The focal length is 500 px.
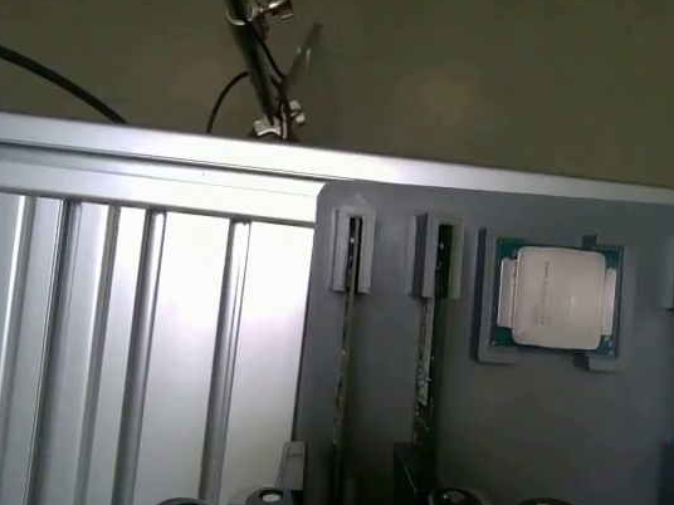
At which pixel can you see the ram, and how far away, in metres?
[345,380], 0.213 metres

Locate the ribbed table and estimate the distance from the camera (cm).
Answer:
(76, 366), 21.8 cm

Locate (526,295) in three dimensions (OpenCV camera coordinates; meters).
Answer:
(0.079, 0.018, 0.211)

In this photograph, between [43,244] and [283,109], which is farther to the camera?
[283,109]

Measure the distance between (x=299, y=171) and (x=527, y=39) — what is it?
108.5 centimetres

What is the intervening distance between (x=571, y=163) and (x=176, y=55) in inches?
35.18

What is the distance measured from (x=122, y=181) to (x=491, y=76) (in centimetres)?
105.0

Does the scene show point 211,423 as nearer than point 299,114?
Yes

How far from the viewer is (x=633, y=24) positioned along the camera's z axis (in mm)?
1142

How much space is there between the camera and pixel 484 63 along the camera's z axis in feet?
3.65

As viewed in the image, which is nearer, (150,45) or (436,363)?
(436,363)

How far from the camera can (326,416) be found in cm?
21.6

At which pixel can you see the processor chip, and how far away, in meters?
(561,298), 0.211 meters

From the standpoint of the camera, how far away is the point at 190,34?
3.547ft

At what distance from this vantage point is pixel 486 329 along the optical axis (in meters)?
0.21

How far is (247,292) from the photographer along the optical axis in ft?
0.74

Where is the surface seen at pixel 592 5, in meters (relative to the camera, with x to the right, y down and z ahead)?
(0.567, -0.548, 1.140)

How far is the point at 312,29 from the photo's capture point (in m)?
1.09

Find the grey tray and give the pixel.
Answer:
(540, 469)

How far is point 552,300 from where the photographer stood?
0.21m

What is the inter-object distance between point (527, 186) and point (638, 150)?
1.07 meters
